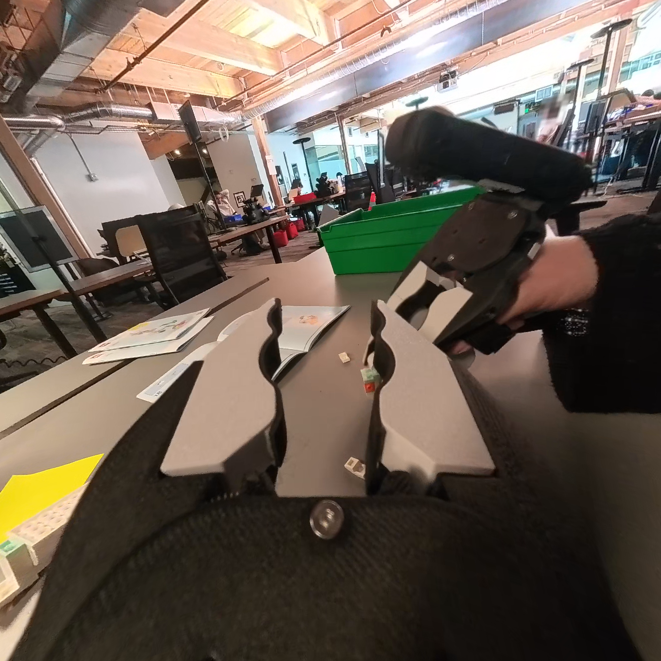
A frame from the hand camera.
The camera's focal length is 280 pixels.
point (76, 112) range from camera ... 14.2 feet
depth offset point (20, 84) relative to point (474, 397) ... 10.4 feet
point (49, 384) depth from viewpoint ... 1.4 feet
